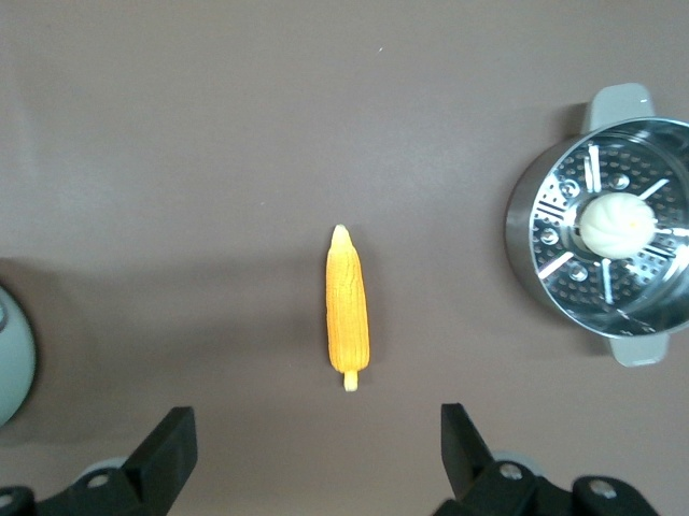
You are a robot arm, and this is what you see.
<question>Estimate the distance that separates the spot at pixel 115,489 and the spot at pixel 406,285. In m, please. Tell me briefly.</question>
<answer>Straight line: 0.449 m.</answer>
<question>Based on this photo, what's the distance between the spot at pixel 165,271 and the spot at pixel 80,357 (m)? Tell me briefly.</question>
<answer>Somewhere around 0.174 m.</answer>
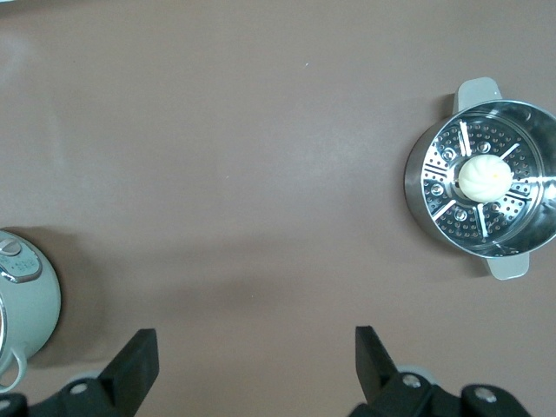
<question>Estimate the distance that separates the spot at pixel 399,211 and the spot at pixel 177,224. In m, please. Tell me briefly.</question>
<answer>Straight line: 0.385 m.</answer>
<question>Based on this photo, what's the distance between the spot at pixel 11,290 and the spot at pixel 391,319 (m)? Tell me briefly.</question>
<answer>Somewhere around 0.607 m.</answer>
